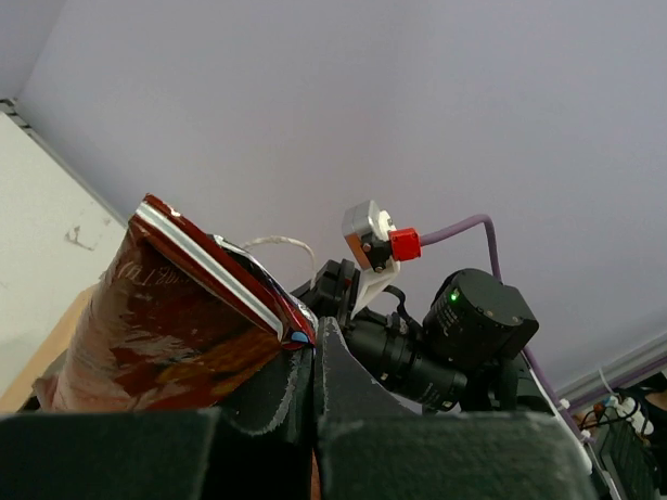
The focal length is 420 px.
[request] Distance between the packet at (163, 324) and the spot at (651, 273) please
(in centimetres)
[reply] I'd say 71.4 centimeters.
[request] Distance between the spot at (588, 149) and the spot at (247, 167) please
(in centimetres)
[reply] I'd say 51.4 centimeters.
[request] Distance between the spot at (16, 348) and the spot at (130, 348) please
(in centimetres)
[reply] I'd say 49.3 centimeters.
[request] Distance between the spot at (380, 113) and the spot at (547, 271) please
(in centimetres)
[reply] I'd say 35.4 centimeters.
